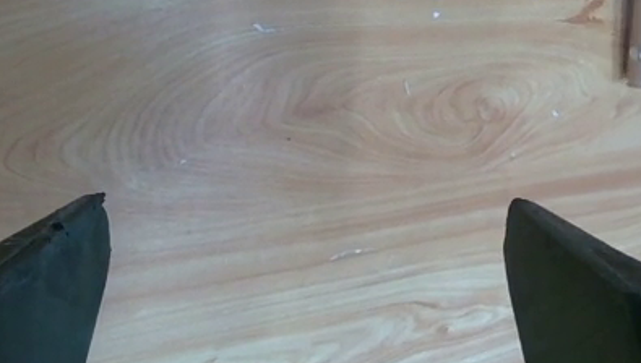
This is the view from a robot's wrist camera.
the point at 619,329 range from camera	0.10m
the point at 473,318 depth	0.30m
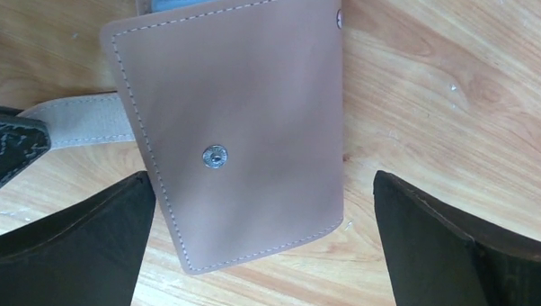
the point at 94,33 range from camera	0.14m
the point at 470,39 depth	0.16m
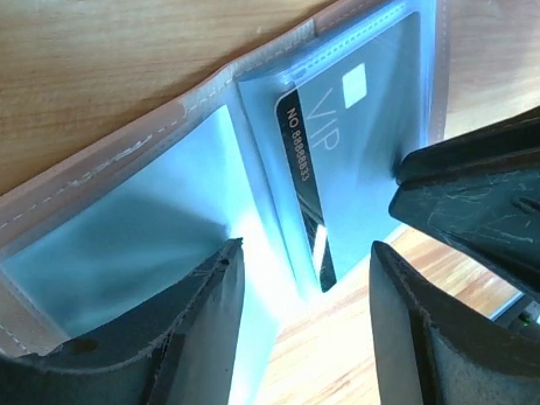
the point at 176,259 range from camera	0.14m
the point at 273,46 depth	0.13m
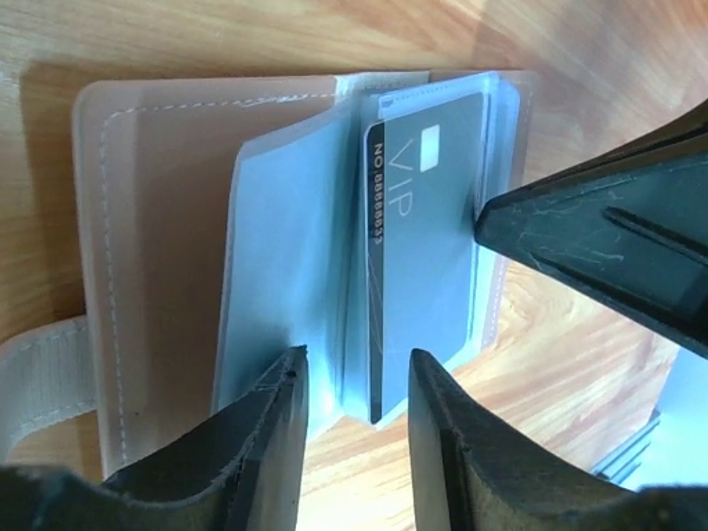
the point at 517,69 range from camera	0.20m
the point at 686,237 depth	0.16m
